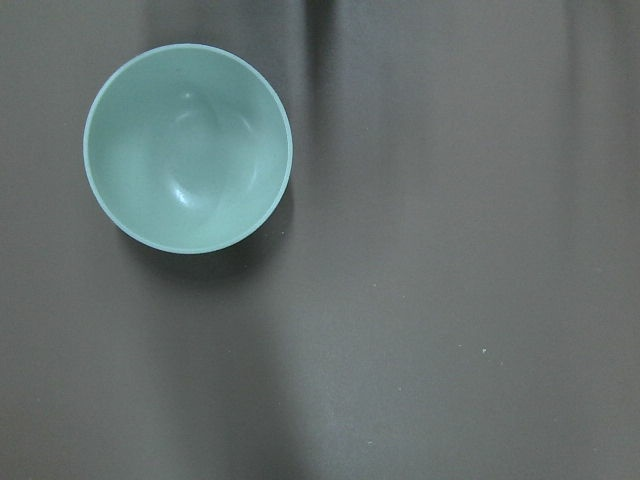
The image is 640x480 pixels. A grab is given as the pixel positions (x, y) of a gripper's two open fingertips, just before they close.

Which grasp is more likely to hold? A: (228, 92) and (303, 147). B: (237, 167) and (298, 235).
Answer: B

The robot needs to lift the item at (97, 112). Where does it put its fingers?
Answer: [[220, 120], [256, 61]]

